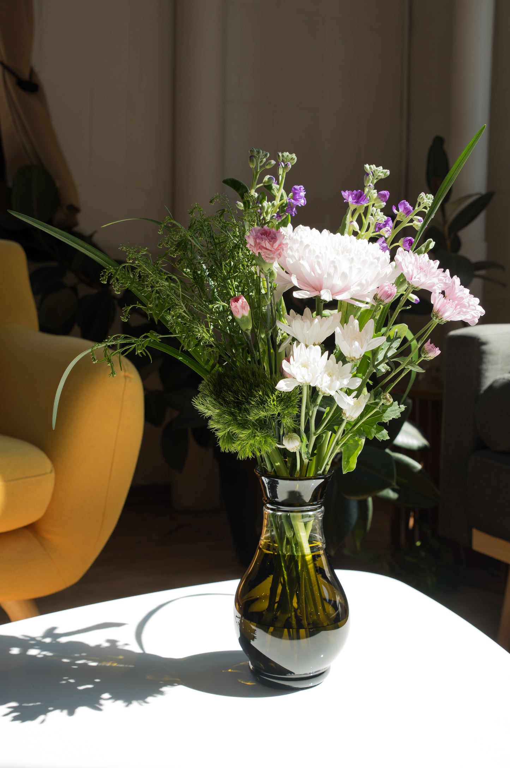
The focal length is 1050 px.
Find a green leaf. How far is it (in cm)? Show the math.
Location: (448, 184)
Edges: (414, 246), (483, 125)
Size in pixels = √((483 − 414)² + (246 − 125)²) = 139 px
True size ≈ 13.0 cm
Depth = focal length × true size ÷ size in pixels = 1050 × 13.0 ÷ 139 = 98.2 cm
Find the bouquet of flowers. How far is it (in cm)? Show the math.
Location: (289, 352)
Edges: (289, 153), (293, 629)
Size in pixels = √((293 − 289)² + (629 − 153)²) = 476 px
True size ≈ 46.1 cm
Depth = focal length × true size ÷ size in pixels = 1050 × 46.1 ÷ 476 = 101.7 cm
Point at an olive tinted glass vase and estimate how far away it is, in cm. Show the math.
Location: (291, 589)
Edges: (289, 686), (293, 478)
Size in pixels = √((293 − 289)² + (686 − 478)²) = 208 px
True size ≈ 20.3 cm
Depth = focal length × true size ÷ size in pixels = 1050 × 20.3 ÷ 208 = 102.5 cm
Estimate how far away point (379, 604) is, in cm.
127.1
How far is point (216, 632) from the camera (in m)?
1.191
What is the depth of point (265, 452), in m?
1.022
